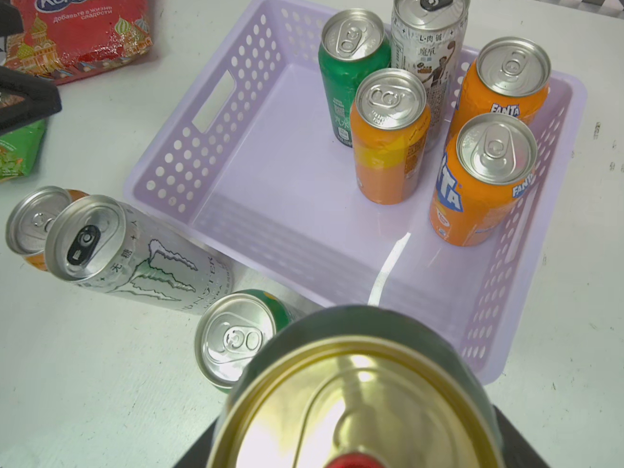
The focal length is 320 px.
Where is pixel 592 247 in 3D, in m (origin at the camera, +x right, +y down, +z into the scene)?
(0.273, 0.012, 0.286)

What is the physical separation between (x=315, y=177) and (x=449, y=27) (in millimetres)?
185

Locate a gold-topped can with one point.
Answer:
(351,411)

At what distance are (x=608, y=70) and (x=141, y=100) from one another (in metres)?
0.577

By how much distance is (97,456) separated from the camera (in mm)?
309

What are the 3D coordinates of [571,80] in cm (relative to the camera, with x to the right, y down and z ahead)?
(22.0, -12.2, 25.3)

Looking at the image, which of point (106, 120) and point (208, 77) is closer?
point (208, 77)

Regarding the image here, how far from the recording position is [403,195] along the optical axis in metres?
0.320

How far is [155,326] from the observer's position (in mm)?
340

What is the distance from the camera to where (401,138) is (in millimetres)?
238

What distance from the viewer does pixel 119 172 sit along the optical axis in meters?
0.414

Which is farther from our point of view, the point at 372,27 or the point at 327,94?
the point at 327,94

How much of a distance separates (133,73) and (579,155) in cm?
56.5

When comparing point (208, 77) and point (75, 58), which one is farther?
point (75, 58)

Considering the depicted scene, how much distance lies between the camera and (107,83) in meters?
0.467

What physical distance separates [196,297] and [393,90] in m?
0.230

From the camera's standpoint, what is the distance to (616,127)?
0.320 meters

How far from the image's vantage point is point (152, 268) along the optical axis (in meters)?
0.228
